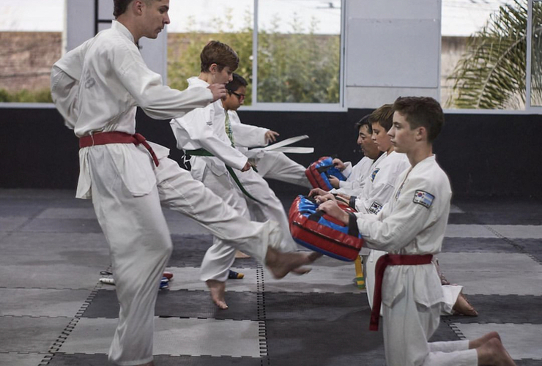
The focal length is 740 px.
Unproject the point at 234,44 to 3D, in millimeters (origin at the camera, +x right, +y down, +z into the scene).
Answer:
(-518, -1983, 10594)

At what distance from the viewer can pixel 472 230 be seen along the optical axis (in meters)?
7.88

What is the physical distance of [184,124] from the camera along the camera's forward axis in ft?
15.3

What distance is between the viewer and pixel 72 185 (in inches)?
428

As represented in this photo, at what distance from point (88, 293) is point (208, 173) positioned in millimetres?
1170

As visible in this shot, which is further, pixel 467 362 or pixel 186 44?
pixel 186 44

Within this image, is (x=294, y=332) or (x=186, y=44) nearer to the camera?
(x=294, y=332)

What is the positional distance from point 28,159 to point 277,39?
4.03 metres

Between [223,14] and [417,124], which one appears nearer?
[417,124]

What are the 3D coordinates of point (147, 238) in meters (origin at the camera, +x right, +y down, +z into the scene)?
(-0.55, 0.25, 3.29)

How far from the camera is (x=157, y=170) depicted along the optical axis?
11.4ft

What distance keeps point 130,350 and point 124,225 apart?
22.2 inches

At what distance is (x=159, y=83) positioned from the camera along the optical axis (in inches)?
126

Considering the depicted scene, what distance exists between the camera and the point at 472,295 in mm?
5160

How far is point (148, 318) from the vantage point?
3332 millimetres

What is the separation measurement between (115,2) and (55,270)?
3.03 metres

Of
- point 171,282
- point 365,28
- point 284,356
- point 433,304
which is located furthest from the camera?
point 365,28

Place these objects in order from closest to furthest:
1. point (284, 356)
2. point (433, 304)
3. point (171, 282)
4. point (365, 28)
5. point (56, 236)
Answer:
1. point (433, 304)
2. point (284, 356)
3. point (171, 282)
4. point (56, 236)
5. point (365, 28)

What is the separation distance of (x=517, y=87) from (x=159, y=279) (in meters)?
8.66

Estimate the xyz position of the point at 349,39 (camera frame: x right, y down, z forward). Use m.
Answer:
(1.08, -1.99, 10.28)

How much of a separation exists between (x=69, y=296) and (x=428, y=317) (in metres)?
2.80

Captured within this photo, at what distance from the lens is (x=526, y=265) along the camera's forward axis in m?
6.18

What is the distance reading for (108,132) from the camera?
3.33 m
